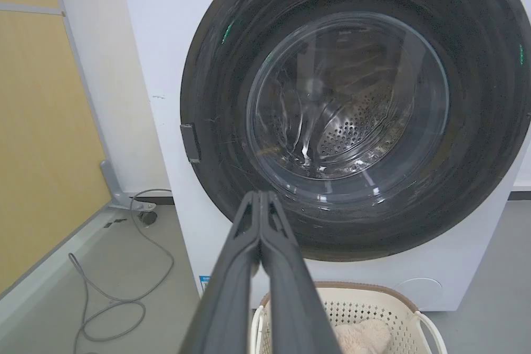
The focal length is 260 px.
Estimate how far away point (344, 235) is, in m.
0.469
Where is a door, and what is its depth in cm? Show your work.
Location: (485, 159)
Opposite edges: (181, 130), (526, 130)
Apparent span = 526 - 181 = 345 px
Physical span ≈ 48.7 cm
Distance = focal length × physical span / apparent span = 260 × 48.7 / 345 = 36.7 cm
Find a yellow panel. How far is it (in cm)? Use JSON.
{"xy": [0, 159], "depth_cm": 64.5}
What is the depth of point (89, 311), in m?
0.693
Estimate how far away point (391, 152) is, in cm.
46.0
